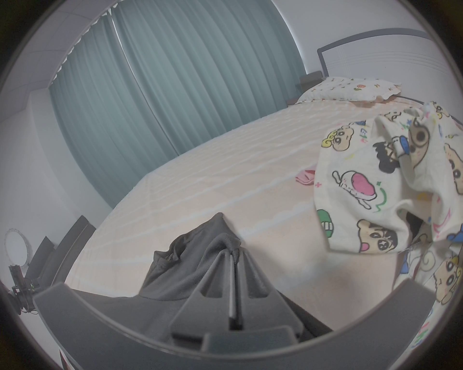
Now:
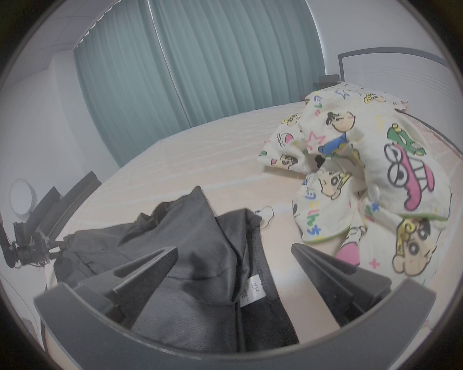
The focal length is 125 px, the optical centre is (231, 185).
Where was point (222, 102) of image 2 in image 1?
[207, 123]
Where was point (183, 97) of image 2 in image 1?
[164, 124]
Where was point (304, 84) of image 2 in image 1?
[287, 88]
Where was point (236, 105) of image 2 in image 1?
[222, 123]
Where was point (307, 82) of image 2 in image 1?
[289, 85]
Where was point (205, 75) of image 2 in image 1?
[184, 97]
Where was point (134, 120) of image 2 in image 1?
[118, 156]
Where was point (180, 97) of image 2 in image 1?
[162, 125]
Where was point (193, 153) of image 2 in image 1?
[187, 202]
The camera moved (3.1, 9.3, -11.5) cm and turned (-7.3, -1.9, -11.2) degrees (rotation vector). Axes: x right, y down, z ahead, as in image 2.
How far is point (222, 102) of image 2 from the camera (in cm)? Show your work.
Same point in image 1: (207, 123)
Lens distortion: too large to triangulate
Depth ~ 118.5 cm
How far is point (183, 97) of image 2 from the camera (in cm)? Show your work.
Same point in image 1: (164, 124)
Lens distortion: too large to triangulate
Depth ~ 114.7 cm
